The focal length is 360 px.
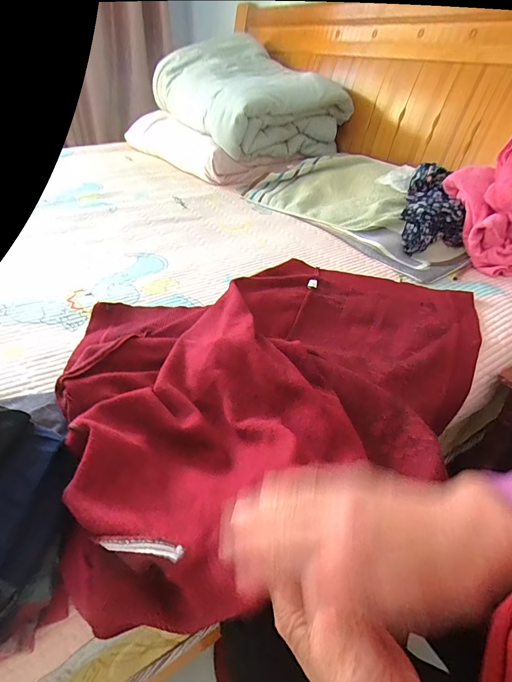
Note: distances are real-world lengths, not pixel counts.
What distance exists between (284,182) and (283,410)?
837 millimetres

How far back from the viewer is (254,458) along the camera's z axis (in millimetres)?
347

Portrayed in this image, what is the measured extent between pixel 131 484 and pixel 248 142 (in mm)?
1061

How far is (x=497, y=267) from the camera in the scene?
0.748 meters

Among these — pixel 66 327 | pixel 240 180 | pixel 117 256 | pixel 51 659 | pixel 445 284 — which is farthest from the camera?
pixel 240 180

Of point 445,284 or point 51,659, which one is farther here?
point 445,284

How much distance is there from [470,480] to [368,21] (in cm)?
138.1

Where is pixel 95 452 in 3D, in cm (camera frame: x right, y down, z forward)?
(-14.1, 9.8, 32.0)

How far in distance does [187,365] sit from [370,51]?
4.506 feet

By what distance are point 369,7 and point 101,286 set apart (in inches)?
42.96

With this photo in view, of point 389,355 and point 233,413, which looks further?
point 389,355

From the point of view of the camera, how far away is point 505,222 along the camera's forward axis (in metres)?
0.758

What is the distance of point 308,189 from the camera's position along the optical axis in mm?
1025

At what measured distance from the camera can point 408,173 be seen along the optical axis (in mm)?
933

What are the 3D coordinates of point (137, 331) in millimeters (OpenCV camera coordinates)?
(-184, -15, 565)

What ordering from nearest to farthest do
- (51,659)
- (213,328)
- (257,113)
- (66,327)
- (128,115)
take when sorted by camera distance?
1. (51,659)
2. (213,328)
3. (66,327)
4. (257,113)
5. (128,115)

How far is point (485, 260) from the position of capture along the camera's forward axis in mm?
753

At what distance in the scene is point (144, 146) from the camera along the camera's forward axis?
1.461m

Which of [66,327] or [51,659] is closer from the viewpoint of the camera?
[51,659]

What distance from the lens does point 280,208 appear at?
999 millimetres

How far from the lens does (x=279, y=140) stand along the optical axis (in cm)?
114.7

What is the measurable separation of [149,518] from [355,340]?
1.300 feet

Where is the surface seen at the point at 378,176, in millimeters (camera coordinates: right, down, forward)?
(326, -437, 968)
